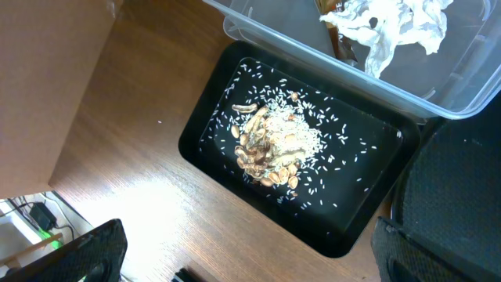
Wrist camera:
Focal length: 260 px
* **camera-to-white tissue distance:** 11.0 inches
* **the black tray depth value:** 13.4 inches
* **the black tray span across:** 11.0 inches
